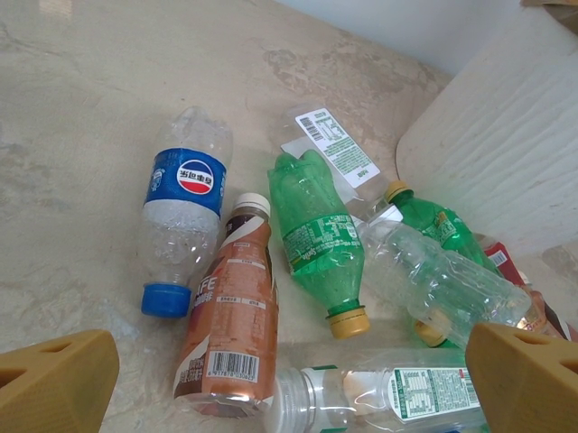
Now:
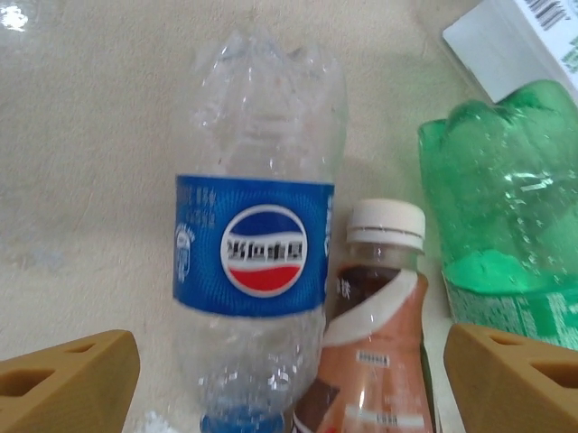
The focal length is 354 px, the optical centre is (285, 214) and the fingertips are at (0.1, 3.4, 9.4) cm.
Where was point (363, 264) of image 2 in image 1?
[239, 215]
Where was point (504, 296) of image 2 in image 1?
[302, 225]
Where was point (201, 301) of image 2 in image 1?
[165, 194]
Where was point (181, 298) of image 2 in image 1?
[152, 198]
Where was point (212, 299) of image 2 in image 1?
[170, 192]
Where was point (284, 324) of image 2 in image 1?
[201, 209]
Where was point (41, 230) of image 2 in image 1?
[60, 189]
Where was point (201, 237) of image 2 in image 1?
[168, 170]
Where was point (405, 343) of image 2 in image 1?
[257, 242]
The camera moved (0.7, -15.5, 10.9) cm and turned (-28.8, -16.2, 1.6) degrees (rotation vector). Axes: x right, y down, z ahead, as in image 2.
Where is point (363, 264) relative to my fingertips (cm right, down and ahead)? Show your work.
Match in image 1: (239, 215)
Lens distortion: small
Without the rotation = (239, 215) rotated by (28.8, 16.2, -1.6) degrees = (340, 19)
Shift in y = 19 - 264 = -245 px
Pixels from centre = 19 - 214 = -195 px
Depth = (focal length * move down - pixels from centre * move ahead) / shift = (354 * (-15.5) - (-195) * 10.9) / (-245) = (-5487 - (-2125.5)) / (-245) = -3361.5 / (-245) = 13.7 cm
Right of the camera = (x - centre x) * depth / focal length = (363 - 285) * 13.7 / 354 = 3.0 cm
Down from the camera = (y - centre y) * depth / focal length = (264 - 214) * 13.7 / 354 = 1.9 cm
Offset = (right, down, depth) - fingertips = (3.0, 1.9, 13.7) - (0.1, 3.4, 9.4) = (2.9, -1.5, 4.3) cm
Between the fingers? no
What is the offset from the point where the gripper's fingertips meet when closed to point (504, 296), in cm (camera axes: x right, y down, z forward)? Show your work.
Match in image 1: (302, 225)
Lens distortion: small
Without the rotation = (302, 225) rotated by (28.8, 16.2, -1.6) degrees = (416, 24)
Shift in y = 24 - 296 = -272 px
Pixels from centre = 24 - 214 = -190 px
Depth = (focal length * move down - pixels from centre * move ahead) / shift = (354 * (-15.5) - (-190) * 10.9) / (-272) = (-5487 - (-2071)) / (-272) = -3416 / (-272) = 12.6 cm
Right of the camera = (x - centre x) * depth / focal length = (504 - 285) * 12.6 / 354 = 7.8 cm
Down from the camera = (y - centre y) * depth / focal length = (296 - 214) * 12.6 / 354 = 2.9 cm
Offset = (right, down, depth) - fingertips = (7.8, 2.9, 12.6) - (0.1, 3.4, 9.4) = (7.7, -0.5, 3.2) cm
Between the fingers? no
